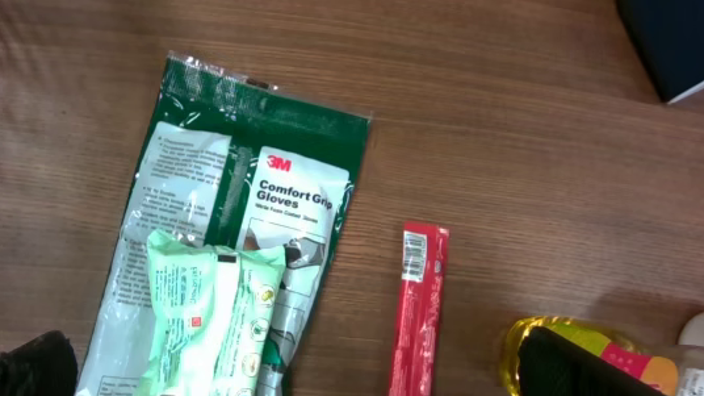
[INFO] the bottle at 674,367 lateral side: Right
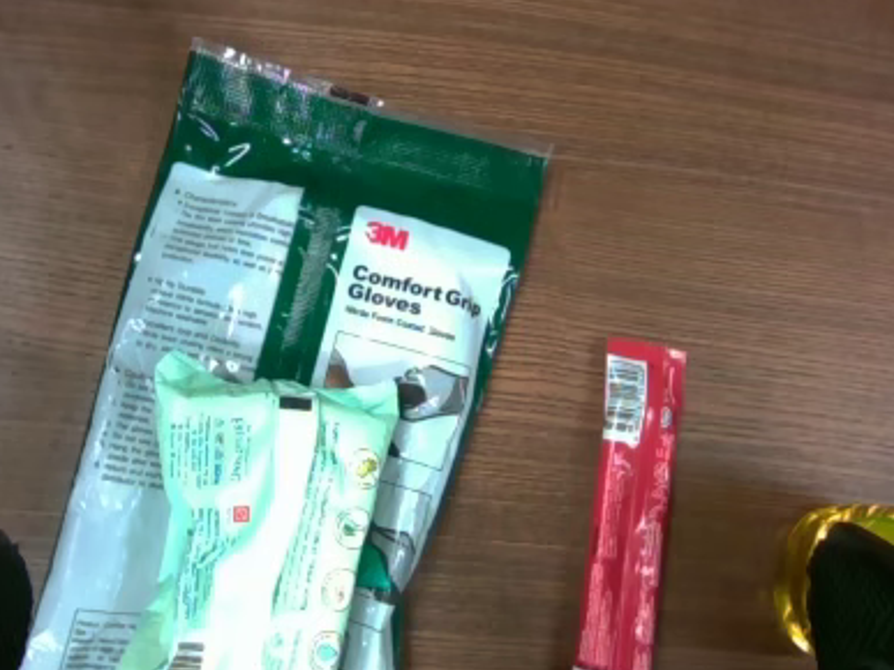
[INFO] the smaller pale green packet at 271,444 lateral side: Left
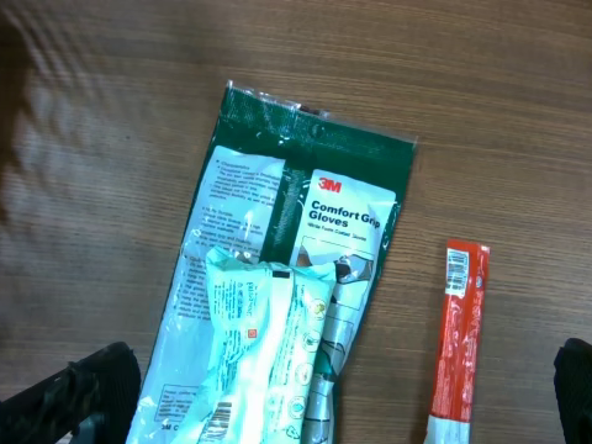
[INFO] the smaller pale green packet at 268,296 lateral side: Left
